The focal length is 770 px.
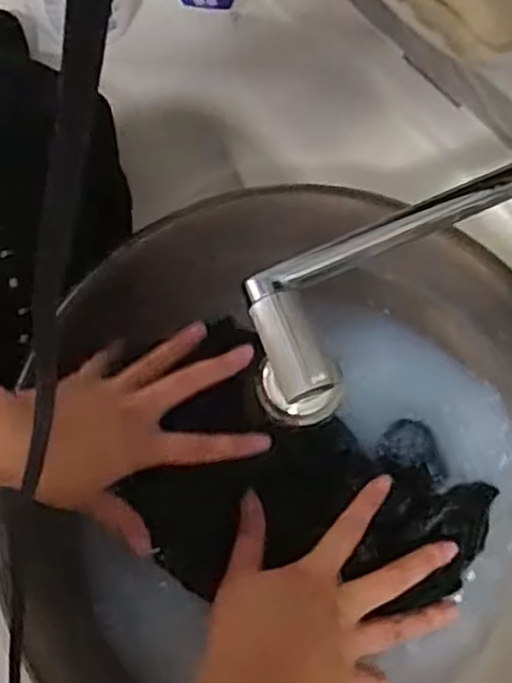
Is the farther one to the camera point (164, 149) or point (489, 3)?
point (164, 149)

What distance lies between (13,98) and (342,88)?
265 millimetres

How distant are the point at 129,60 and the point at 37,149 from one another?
0.514 ft

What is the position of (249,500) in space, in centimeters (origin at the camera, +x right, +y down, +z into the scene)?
(-0.4, 10.2, 51.5)

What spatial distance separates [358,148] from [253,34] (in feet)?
0.455

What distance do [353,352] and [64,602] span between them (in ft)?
0.912

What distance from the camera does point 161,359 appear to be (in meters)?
0.530

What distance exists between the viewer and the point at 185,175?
2.114 feet

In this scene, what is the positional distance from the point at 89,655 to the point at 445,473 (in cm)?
28.7

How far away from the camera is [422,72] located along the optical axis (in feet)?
1.980

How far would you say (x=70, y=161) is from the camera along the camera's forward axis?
535 mm

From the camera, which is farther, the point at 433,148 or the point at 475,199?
the point at 433,148

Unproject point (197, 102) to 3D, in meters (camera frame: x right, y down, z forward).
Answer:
(-0.049, -0.202, 0.637)

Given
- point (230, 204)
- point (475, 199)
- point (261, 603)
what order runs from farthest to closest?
1. point (230, 204)
2. point (261, 603)
3. point (475, 199)

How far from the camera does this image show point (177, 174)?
64.4cm

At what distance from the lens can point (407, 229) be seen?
1.340ft

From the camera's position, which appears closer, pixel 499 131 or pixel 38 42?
pixel 499 131

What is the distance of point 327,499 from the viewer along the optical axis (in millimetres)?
545

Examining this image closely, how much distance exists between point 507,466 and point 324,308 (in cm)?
17.4

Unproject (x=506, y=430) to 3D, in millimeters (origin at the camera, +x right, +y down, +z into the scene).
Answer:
(174, 61, 544)

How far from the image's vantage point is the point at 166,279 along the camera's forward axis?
1.778ft

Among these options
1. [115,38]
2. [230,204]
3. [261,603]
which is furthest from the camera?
[115,38]

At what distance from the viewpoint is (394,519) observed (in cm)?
52.5
